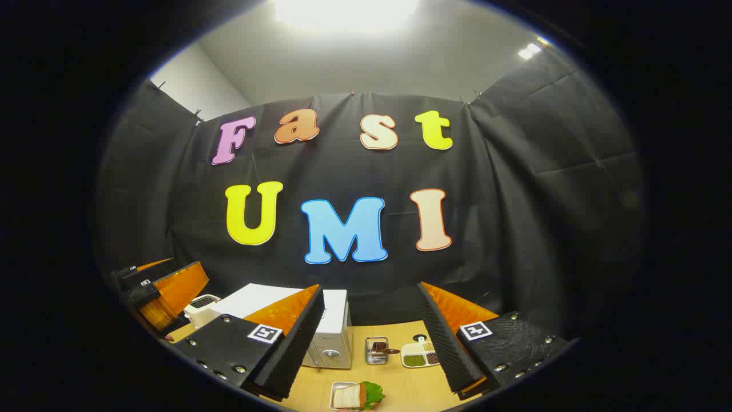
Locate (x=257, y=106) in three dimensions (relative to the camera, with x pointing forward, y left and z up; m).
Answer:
(0.752, 0.647, 0.688)

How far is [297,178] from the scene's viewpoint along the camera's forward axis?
0.747m

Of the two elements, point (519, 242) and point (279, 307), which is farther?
point (519, 242)

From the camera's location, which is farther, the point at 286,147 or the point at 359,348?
the point at 286,147

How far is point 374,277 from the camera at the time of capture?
2.402 ft

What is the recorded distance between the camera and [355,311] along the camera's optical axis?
2.275 feet

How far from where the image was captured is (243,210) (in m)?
0.681

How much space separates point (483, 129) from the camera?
0.771 m

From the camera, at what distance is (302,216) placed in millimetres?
737

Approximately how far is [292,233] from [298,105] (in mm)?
761

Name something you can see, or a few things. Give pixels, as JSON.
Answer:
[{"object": "sandwich", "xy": [357, 395]}]

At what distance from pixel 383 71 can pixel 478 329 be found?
6.894 feet

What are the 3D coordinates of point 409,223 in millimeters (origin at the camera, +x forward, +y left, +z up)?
(780, -181, -67)

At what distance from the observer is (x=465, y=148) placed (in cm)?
82.8

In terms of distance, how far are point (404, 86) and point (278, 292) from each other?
2.137 meters

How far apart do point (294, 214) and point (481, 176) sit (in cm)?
91.3

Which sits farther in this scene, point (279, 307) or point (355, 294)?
point (355, 294)

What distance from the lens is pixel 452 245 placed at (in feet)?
2.532
